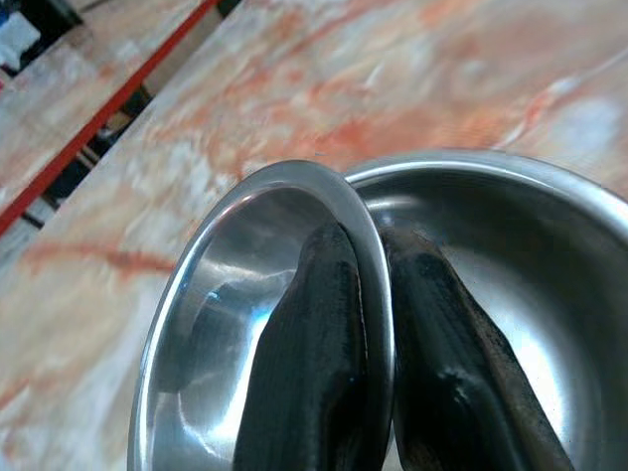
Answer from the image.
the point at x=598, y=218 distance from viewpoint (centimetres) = 11.1
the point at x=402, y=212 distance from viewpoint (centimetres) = 15.8
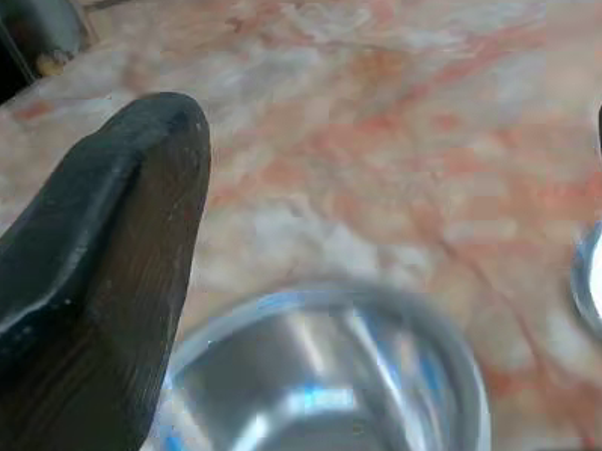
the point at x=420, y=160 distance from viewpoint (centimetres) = 37.3
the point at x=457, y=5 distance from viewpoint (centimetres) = 58.3
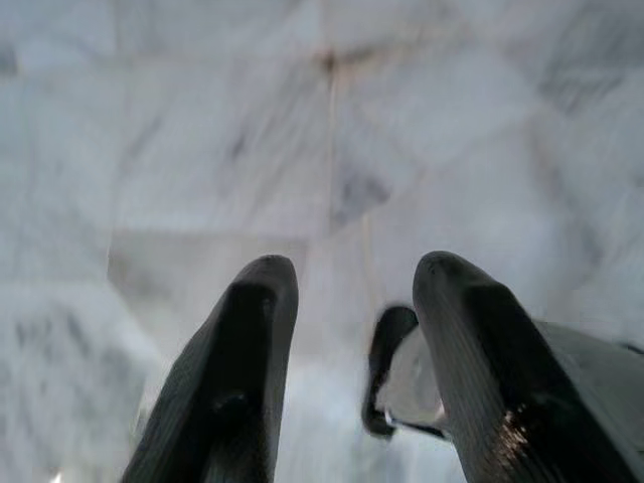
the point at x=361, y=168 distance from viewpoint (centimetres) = 70.4
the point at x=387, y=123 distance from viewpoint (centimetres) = 71.4
